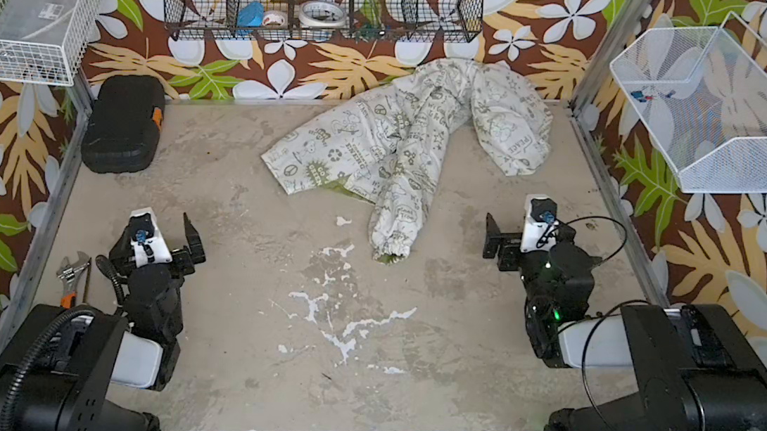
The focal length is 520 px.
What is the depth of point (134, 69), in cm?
119.2
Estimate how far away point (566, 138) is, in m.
1.18
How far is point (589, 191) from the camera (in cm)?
107.5
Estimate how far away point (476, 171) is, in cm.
110.1
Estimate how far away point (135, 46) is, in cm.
115.0
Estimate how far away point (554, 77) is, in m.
1.22
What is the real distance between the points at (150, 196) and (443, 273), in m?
0.60
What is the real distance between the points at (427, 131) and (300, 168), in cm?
28.0
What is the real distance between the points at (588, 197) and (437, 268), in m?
0.38
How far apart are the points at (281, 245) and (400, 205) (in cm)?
23.9
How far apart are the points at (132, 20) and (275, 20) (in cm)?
32.8
